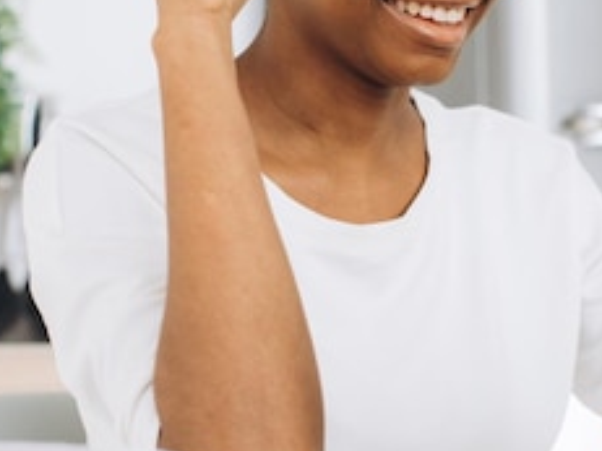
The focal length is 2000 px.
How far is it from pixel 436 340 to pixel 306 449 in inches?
13.1

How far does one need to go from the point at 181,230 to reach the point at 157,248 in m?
0.19

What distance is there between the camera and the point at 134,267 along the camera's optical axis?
1.45 metres

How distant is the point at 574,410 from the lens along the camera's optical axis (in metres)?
2.76

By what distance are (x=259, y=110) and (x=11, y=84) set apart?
5.04ft

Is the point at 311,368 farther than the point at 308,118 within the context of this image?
No

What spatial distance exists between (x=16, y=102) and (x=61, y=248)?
169cm

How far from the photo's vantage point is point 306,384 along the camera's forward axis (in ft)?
4.22

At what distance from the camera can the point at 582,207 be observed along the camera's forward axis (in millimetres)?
1769

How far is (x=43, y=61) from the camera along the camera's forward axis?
3.25 meters

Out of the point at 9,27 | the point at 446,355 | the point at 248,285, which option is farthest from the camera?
the point at 9,27

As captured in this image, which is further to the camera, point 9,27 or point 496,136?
point 9,27

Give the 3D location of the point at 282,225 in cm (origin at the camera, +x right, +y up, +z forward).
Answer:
(-1, 0, 156)

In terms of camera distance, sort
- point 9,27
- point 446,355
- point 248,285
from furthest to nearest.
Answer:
point 9,27 > point 446,355 > point 248,285

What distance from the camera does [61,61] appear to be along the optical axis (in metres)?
3.27

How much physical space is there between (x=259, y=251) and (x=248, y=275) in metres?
0.02

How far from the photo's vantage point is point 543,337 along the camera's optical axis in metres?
1.67

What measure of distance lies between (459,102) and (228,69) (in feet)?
5.90

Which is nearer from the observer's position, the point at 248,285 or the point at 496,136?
the point at 248,285

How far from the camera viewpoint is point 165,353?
128 centimetres

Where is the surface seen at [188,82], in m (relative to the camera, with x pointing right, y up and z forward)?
(-0.07, 0.10, 1.33)

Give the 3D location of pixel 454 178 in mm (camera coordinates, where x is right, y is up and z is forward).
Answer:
(131, 40, 1700)

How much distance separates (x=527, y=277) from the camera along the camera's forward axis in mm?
1687
